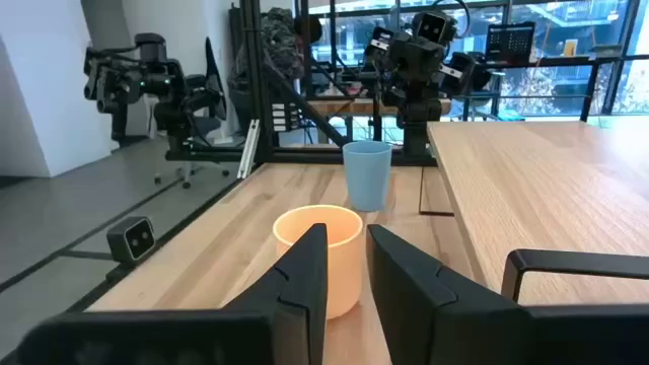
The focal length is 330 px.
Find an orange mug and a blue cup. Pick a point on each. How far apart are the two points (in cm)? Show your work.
Orange mug: at (345, 266), depth ~ 29.8 cm
Blue cup: at (365, 172), depth ~ 50.7 cm
Offset in the image plane ~ 10.0 cm
Depth offset = 50.7 - 29.8 = 20.9 cm
Straight-line distance = sqrt(offset in the image plane**2 + depth offset**2) = sqrt(10.0**2 + 20.9**2) = 23.2 cm
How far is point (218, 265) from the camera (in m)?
0.417
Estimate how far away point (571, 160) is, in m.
0.283
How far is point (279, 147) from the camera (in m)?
0.857
